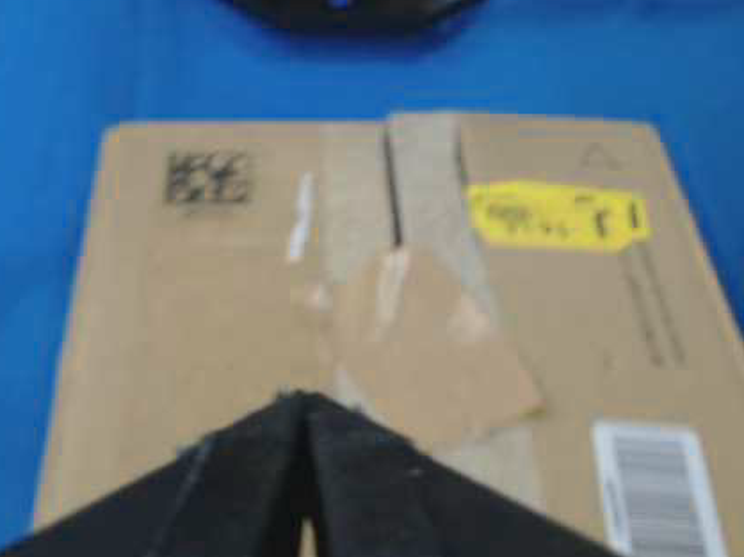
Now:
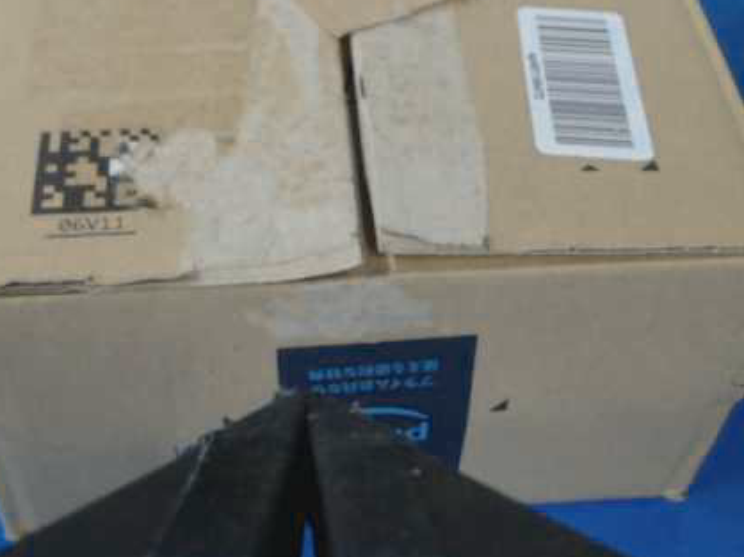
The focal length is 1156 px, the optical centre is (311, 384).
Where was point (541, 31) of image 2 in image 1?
[620, 456]
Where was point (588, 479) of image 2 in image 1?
out of view
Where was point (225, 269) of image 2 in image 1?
out of view
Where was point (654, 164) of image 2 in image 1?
out of view
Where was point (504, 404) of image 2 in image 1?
out of view
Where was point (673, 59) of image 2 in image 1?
out of view
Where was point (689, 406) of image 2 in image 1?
out of view
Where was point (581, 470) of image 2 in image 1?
out of view
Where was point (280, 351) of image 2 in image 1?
out of view
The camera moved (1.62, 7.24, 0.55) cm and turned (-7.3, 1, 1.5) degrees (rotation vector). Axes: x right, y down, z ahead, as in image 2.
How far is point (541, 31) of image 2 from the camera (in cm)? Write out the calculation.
In image 1: (620, 456)
Lens distortion: small
Corrected for the turn = (620, 456) rotated by (7.3, -1, -1.5) degrees = (598, 301)
Parallax in y = 301 - 31 = 270 px
Pixels from centre = 301 - 384 = -83 px
Depth = (focal length * move down - pixels from centre * move ahead) / parallax = (1156 * 7.24 - (-83) * 0.55) / 270 = (8369.44 - (-45.65)) / 270 = 8415.09 / 270 = 31.2 cm
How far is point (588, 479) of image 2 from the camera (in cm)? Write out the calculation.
In image 1: out of view, so can't triangulate
Depth ~ 33.2 cm
